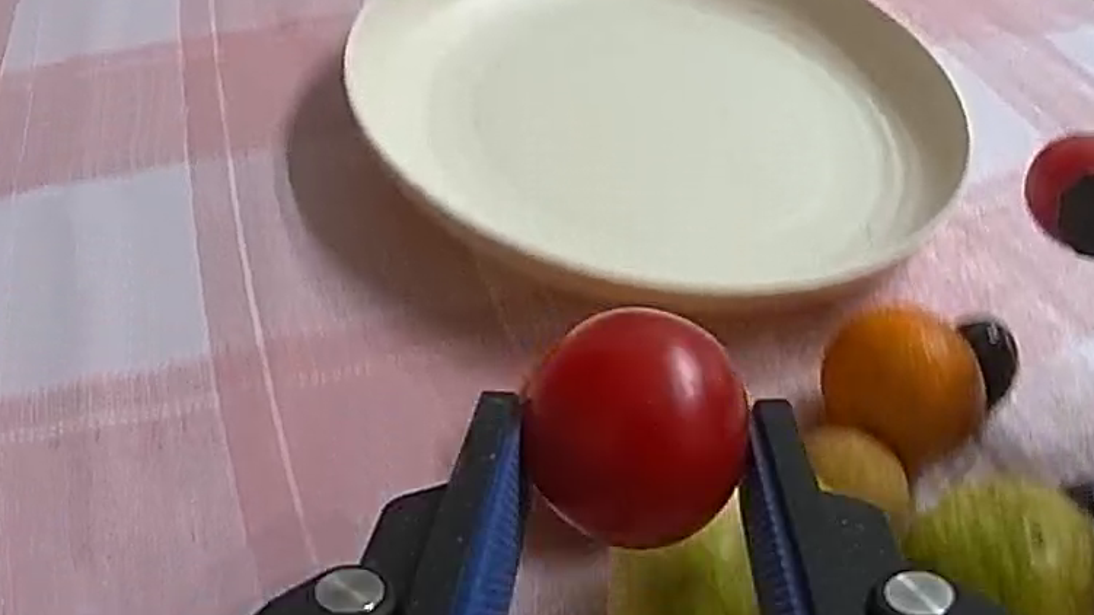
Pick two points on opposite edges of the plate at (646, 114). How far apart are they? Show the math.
True size ≈ 22.2 cm
Opposite edges: (346, 83), (969, 145)
Apparent size = sqrt((969 - 346)^2 + (145 - 83)^2) = 626 px
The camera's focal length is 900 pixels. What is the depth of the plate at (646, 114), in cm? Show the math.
Depth = focal length * true size / apparent size = 900 * 22.2 / 626 = 31.9 cm
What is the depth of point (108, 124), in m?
0.292
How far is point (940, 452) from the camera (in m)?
0.215
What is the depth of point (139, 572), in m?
0.176
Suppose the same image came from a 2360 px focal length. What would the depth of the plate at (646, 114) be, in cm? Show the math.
Depth = focal length * true size / apparent size = 2360 * 22.2 / 626 = 83.7 cm
